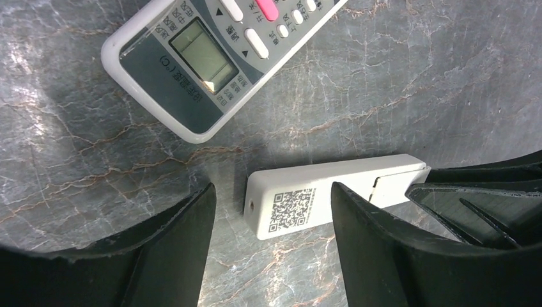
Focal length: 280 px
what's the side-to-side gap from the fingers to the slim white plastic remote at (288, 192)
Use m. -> 0.01 meters to the right
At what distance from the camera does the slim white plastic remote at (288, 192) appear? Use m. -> 0.15 meters
